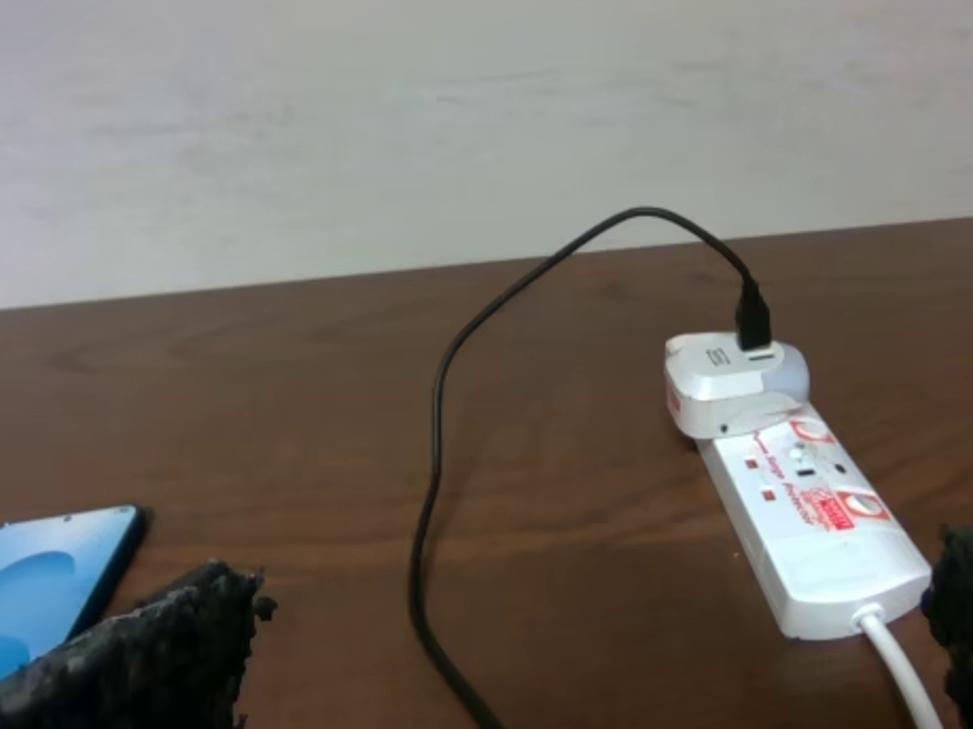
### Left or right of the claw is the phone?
Left

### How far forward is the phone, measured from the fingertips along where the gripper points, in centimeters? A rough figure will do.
16 centimeters

